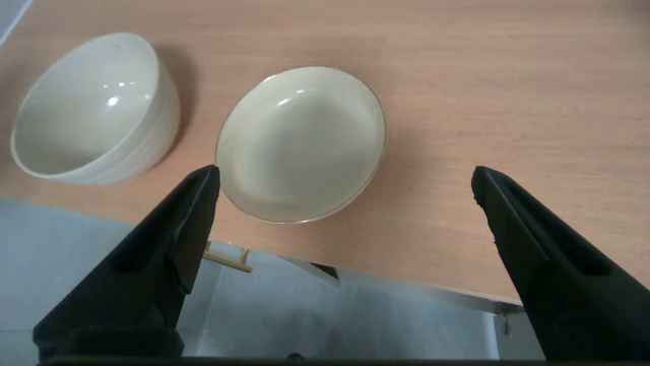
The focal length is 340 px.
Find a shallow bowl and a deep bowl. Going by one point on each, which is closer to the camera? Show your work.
Shallow bowl: at (303, 142), depth ≈ 27.3 cm
Deep bowl: at (96, 107), depth ≈ 32.5 cm
Comparison: 27.3 < 32.5
Closer to the camera: shallow bowl
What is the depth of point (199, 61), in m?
0.347
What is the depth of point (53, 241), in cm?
58.5
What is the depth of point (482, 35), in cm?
28.7
